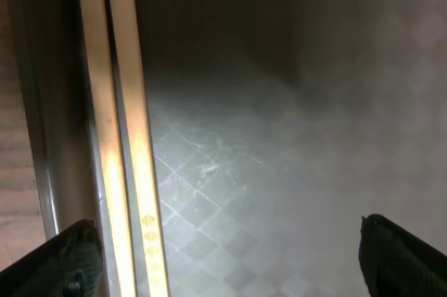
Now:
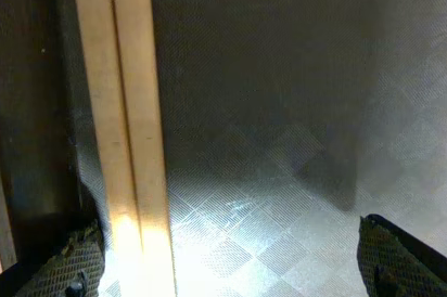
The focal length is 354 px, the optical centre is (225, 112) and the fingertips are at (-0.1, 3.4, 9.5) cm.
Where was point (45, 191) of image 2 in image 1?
[68, 157]
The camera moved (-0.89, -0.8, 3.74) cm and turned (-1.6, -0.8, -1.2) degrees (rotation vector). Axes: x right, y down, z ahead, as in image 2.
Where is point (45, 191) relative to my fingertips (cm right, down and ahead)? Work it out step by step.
Match in image 1: (68, 157)
Lens distortion: small
Without the rotation = (68, 157) rotated by (1.6, 0.8, 1.2) degrees = (74, 144)
Parallax in y = 144 − 191 = -47 px
Pixels from centre = 144 − 112 = 32 px
Depth = (focal length × move down − pixels from centre × move ahead) ÷ parallax = (354 × (-0.8) − 32 × 3.74) ÷ (-47) = (-283.2 − 119.68) ÷ (-47) = -402.88 ÷ (-47) = 8.6 cm
Right of the camera = (x − centre x) × depth ÷ focal length = (45 − 225) × 8.6 ÷ 354 = -4.4 cm
Down from the camera = (y − centre y) × depth ÷ focal length = (191 − 112) × 8.6 ÷ 354 = 1.9 cm
Offset = (right, down, depth) − fingertips = (-4.4, 1.9, 8.6) − (-0.1, 3.4, 9.5) = (-4.3, -1.5, -0.9) cm
Between the fingers? maybe
